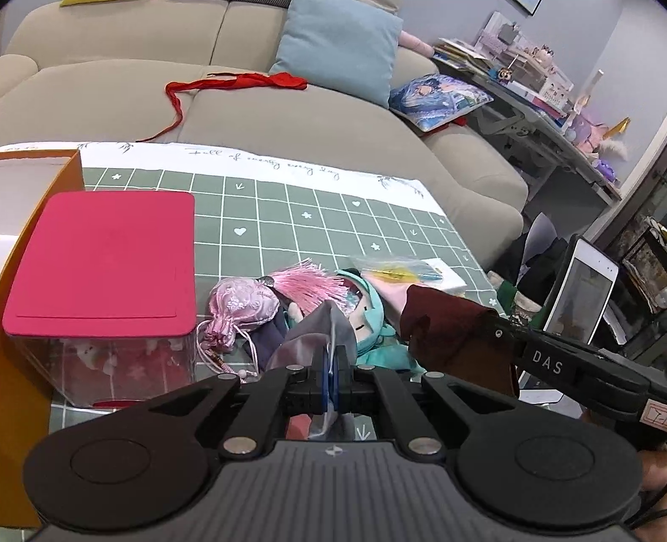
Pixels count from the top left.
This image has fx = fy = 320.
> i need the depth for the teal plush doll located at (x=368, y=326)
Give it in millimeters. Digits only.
289
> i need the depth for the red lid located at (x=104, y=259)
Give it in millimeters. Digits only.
142
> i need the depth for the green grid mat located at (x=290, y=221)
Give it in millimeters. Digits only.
405
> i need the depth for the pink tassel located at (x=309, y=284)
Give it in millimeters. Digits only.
305
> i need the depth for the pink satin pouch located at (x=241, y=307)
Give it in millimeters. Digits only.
253
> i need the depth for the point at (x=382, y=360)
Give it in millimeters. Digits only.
276
